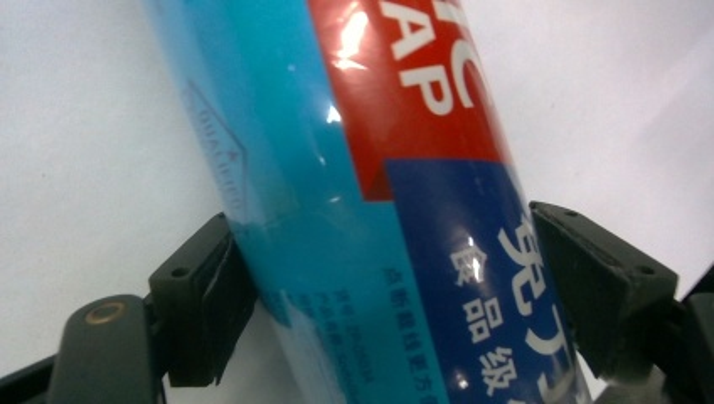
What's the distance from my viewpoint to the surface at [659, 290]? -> about 63 mm
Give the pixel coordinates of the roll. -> [379, 209]
